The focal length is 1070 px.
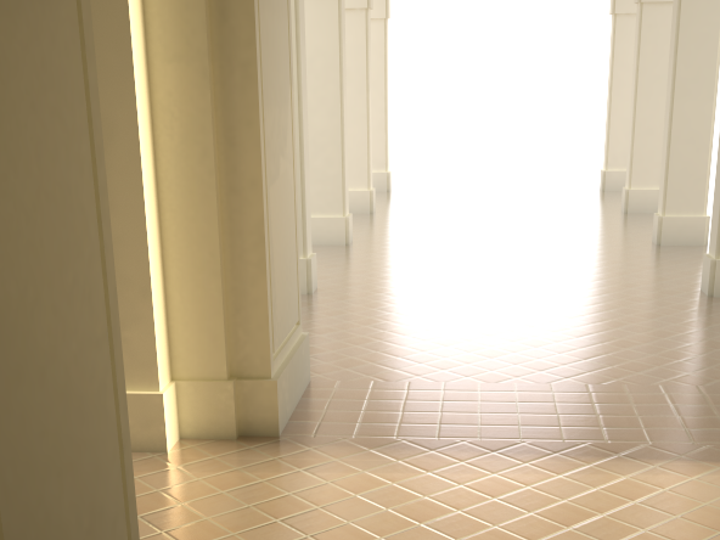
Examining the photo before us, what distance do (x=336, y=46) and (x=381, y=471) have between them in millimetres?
10261

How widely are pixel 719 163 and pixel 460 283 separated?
3.28 m

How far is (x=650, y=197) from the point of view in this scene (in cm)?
1972

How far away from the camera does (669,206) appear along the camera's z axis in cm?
1598

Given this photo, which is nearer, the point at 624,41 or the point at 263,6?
the point at 263,6

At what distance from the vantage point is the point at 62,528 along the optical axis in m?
3.72

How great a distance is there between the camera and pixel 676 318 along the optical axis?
11.3 metres

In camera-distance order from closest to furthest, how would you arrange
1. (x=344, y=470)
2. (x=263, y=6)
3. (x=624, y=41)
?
(x=344, y=470), (x=263, y=6), (x=624, y=41)

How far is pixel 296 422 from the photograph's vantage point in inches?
314

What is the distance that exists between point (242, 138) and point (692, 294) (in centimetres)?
698

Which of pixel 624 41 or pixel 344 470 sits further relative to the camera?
pixel 624 41

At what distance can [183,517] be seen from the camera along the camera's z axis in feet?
20.3

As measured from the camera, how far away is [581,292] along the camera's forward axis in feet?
41.6

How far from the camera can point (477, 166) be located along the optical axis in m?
30.4

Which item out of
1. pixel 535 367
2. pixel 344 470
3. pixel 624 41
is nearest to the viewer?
pixel 344 470

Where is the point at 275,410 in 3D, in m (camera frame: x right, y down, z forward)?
(-0.61, 1.01, 7.62)

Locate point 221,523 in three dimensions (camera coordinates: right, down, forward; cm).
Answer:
(-81, 148, 610)

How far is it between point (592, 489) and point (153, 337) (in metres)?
3.08

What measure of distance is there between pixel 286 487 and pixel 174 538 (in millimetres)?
966

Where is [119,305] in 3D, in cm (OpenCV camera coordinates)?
(-162, 25, 724)

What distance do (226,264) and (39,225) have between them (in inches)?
153

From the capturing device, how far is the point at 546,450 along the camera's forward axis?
7255 mm
